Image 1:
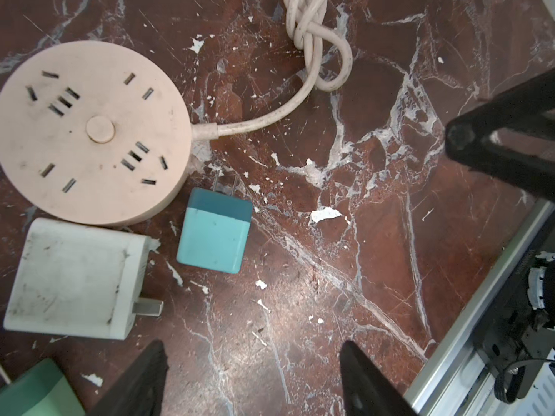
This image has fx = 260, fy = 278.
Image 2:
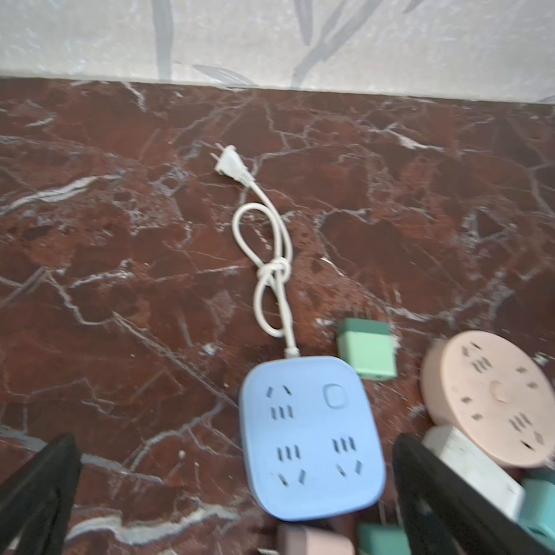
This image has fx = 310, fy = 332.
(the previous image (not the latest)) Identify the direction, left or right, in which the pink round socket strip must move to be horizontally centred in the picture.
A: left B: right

B

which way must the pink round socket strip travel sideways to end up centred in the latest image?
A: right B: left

B

